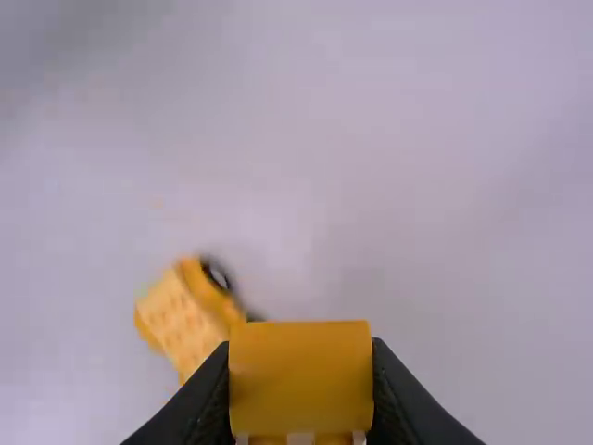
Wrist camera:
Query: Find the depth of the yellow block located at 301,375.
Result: It's roughly 0.078 m from the lens.
